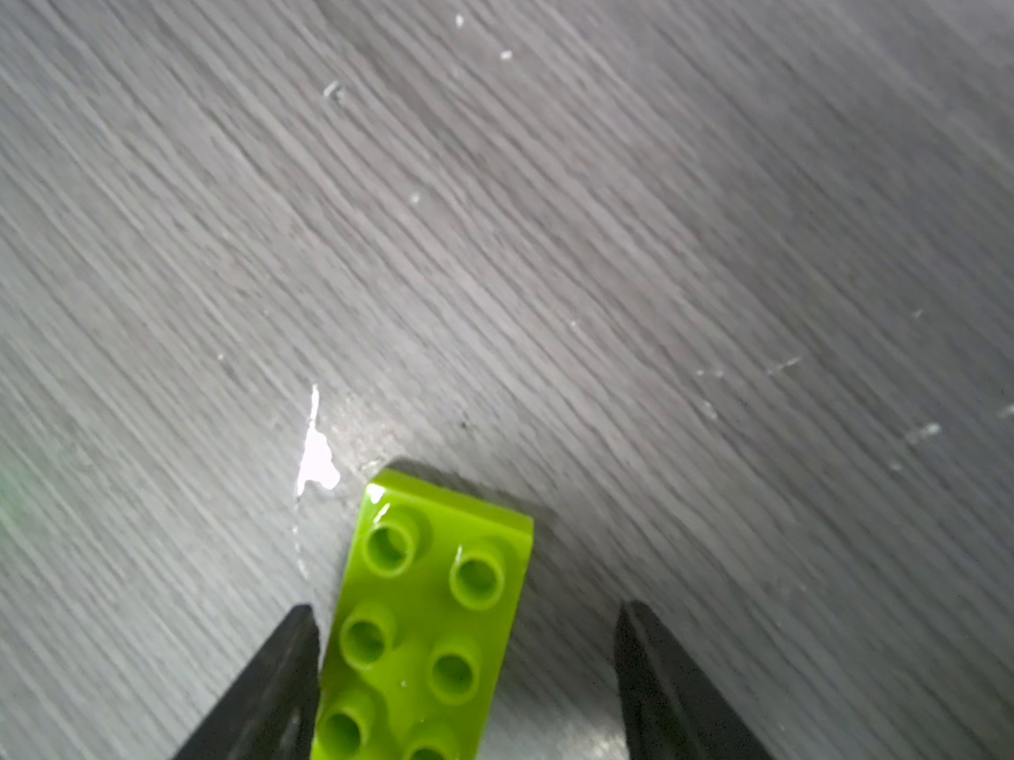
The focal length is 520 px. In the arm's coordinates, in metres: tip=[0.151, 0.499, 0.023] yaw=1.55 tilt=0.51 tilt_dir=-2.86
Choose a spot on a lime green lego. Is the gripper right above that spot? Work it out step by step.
Lime green lego: at (438, 555)
Going straight down, the gripper lands at: (483, 628)
Offset right in the picture ≈ -0.007 m
Offset up in the picture ≈ 0.015 m
Picture right, in the arm's axes = (cos(yaw), sin(yaw)) = (cos(1.55), sin(1.55)) = (0.021, 1.000)
Picture up, in the arm's axes = (-sin(yaw), cos(yaw)) = (-1.000, 0.021)
Move = offset right * picture right + offset up * picture up = -0.007 * (0.021, 1.000) + 0.015 * (-1.000, 0.021) = (-0.015, -0.007) m
Goal = tip + move = (0.151, 0.499) + (-0.015, -0.007) = (0.136, 0.492) m
Length of the move = sqrt((-0.015)^2 + (-0.007)^2) = 0.017 m
Lined up (within 0.02 m)? 0.017 < 0.02, so yes
